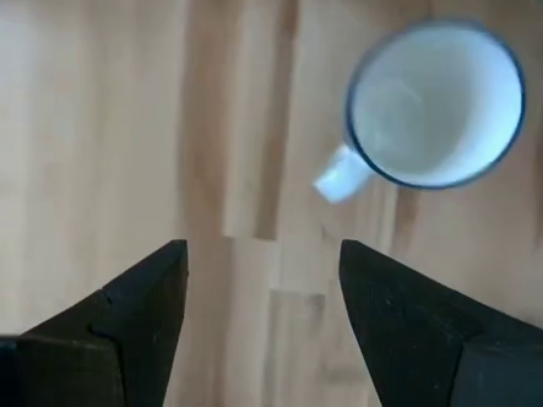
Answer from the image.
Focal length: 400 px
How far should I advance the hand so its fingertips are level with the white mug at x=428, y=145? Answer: approximately 4.6 in
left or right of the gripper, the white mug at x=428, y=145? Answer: right
